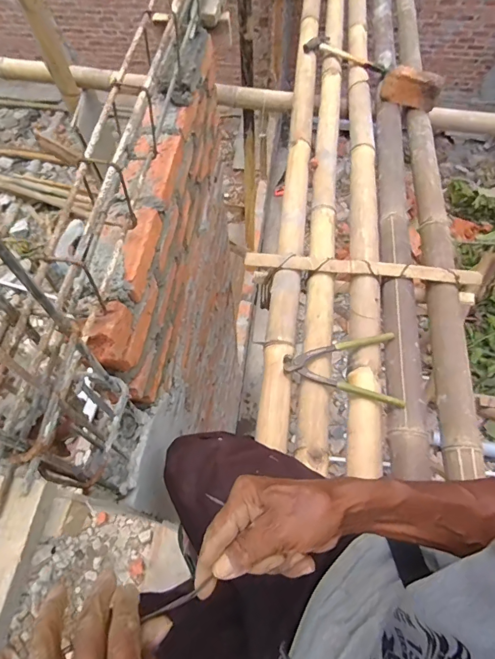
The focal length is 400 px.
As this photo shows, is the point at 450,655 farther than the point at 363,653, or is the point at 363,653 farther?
the point at 363,653

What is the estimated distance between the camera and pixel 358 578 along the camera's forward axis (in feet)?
1.526

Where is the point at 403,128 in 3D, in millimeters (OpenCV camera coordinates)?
(464, -600, 1196)

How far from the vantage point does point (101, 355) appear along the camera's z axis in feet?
1.819

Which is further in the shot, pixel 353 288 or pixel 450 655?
pixel 353 288

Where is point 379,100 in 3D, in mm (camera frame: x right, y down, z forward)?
(410, -715, 1251)

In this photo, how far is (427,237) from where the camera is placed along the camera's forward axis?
0.948 m

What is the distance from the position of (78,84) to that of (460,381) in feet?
4.920

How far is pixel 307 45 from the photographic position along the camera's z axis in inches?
51.78

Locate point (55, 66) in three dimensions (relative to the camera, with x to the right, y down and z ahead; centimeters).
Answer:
(-60.5, -82.8, 126.4)

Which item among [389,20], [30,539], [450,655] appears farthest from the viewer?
[389,20]

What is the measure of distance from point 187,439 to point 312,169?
769 millimetres

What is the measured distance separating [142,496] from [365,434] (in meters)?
0.402

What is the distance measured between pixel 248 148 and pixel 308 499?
8.099ft

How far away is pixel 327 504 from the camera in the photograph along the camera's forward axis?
0.316 m

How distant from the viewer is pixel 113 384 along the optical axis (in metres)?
0.559

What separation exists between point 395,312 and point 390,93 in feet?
2.519

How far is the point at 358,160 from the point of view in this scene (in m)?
1.071

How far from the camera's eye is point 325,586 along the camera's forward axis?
47.5cm

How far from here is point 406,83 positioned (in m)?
1.148

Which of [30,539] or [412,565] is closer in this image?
[30,539]

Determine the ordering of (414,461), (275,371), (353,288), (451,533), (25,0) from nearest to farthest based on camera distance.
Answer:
(451,533) < (414,461) < (275,371) < (353,288) < (25,0)

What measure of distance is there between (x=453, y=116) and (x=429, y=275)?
847mm
